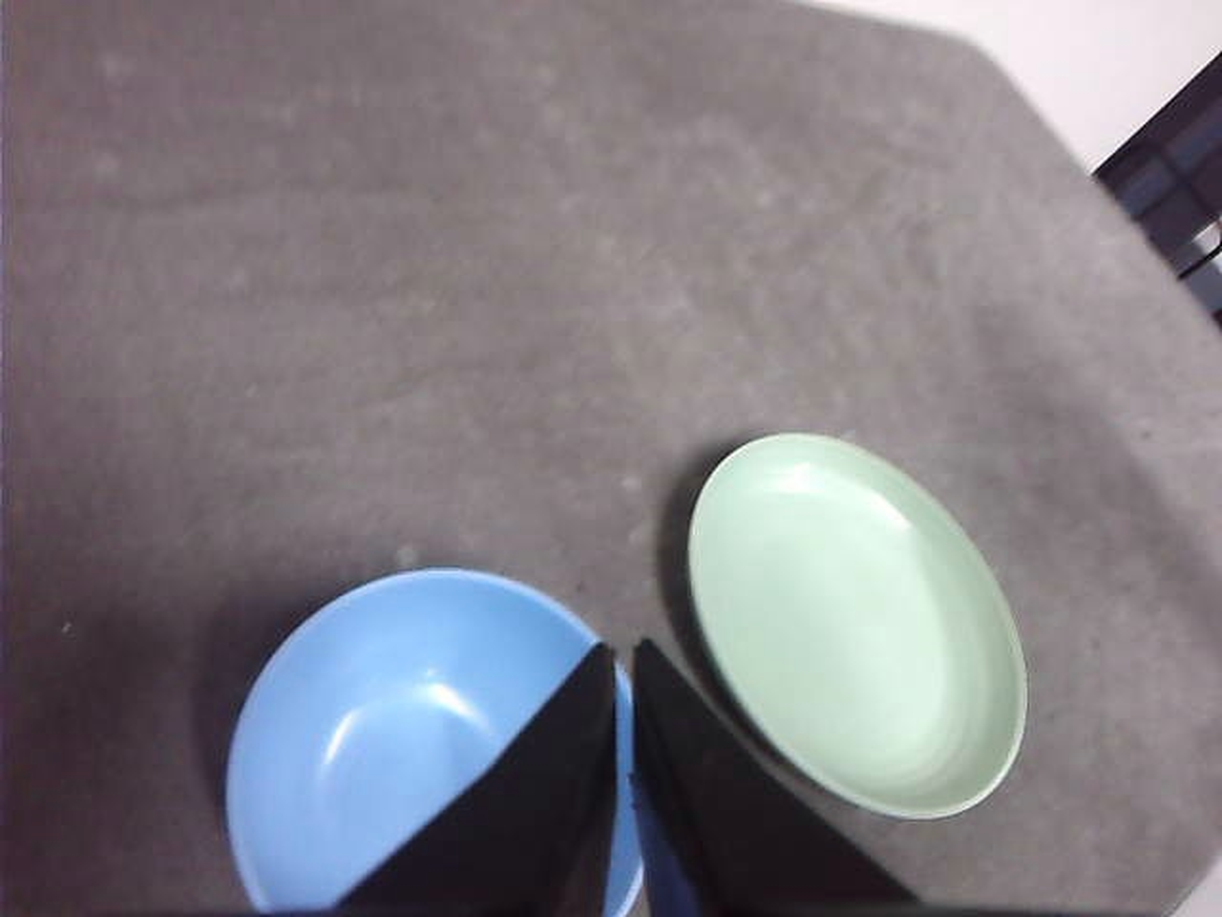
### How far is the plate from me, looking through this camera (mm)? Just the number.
453

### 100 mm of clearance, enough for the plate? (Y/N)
N

